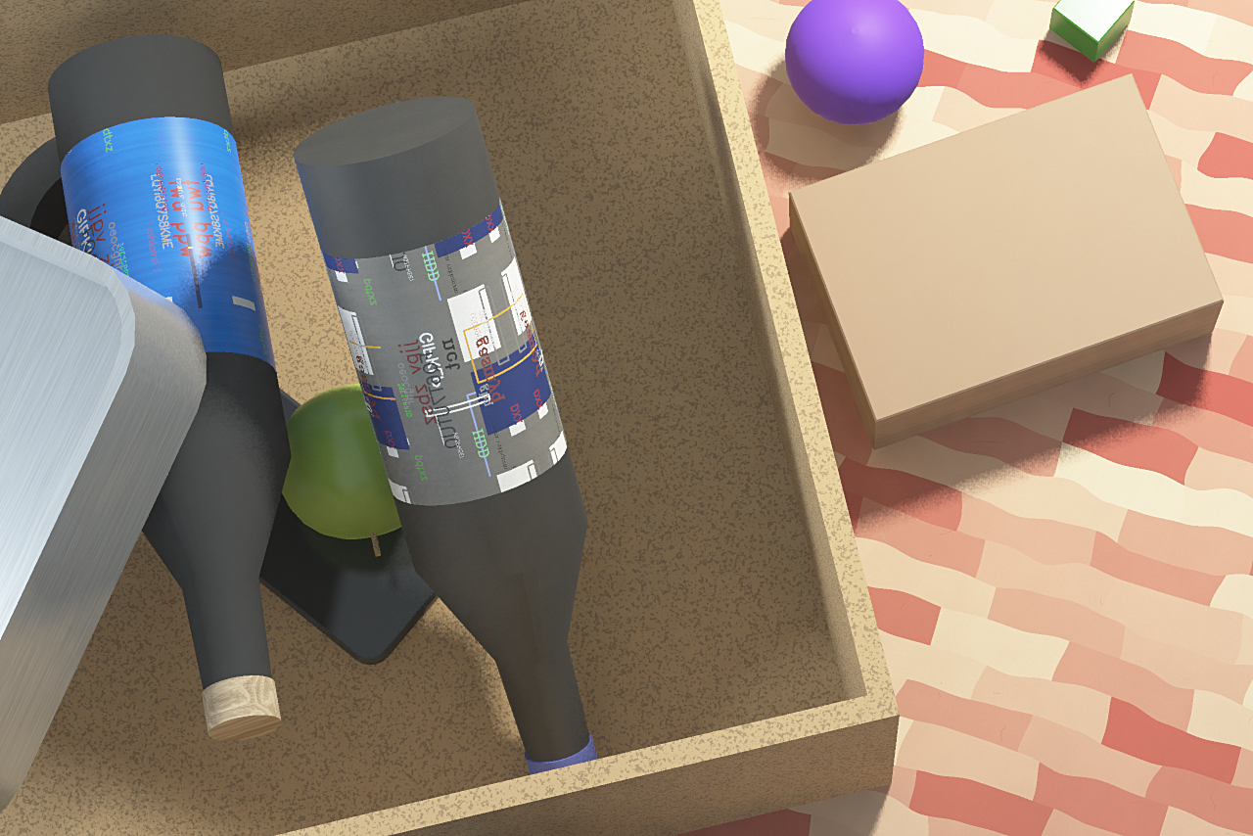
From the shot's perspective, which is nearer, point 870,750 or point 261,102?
point 870,750

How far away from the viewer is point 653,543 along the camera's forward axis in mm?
1679

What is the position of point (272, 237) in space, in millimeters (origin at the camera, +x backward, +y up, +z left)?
(-1724, 82, 160)

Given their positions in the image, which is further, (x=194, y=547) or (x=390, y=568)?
(x=390, y=568)

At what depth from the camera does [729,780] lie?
5.067 ft

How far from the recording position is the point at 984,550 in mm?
1674

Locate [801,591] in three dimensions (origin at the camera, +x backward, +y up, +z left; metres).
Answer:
(-1.671, -0.076, -0.077)

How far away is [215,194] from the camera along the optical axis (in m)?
1.604

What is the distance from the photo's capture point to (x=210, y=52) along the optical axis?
164.3 cm

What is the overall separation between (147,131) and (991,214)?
1.204 ft

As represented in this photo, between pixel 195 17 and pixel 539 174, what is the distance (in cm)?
17.2

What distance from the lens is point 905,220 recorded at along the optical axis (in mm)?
1662

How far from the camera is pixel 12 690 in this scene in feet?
4.941

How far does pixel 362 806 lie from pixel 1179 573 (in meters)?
0.371

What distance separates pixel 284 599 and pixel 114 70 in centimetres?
24.4

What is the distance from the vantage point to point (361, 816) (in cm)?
148.6

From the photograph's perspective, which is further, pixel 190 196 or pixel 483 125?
pixel 483 125
